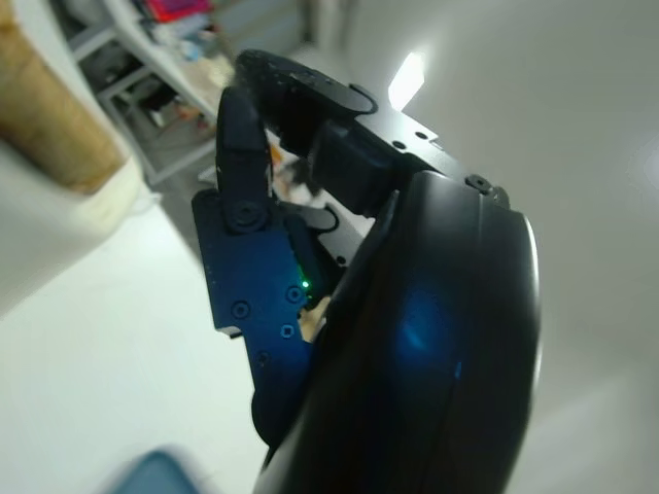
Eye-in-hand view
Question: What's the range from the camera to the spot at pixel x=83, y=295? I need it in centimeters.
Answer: 33.7 cm.

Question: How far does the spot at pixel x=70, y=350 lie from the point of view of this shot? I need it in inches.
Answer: 11.2 in.

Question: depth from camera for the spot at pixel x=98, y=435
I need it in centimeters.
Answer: 25.6 cm.

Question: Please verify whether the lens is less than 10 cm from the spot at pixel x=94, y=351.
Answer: No.

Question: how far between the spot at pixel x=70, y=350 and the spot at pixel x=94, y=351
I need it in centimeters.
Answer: 2.5 cm.

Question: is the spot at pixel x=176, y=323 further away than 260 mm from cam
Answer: Yes.

